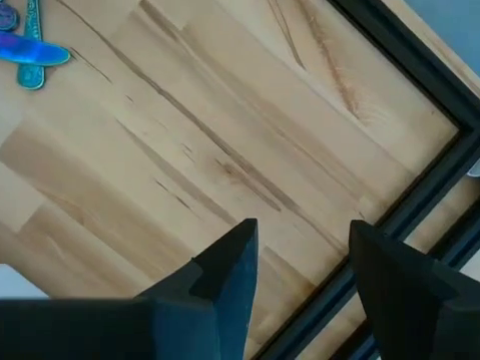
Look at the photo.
Question: How much more must the gripper move forward for its fingers to be level with the patterned handle at column 30, row 72? A rough figure will do.
Answer: 17 centimeters.

Question: How much up-down offset separates the patterned handle at column 30, row 72 from the TCP's approach line in the tool frame? A rough figure will do.
Answer: Up: 4 centimeters.

Question: In which direction and by how much should the end effector translate sideways to align with the patterned handle at column 30, row 72? A rough figure will do.
Answer: Left: 20 centimeters.

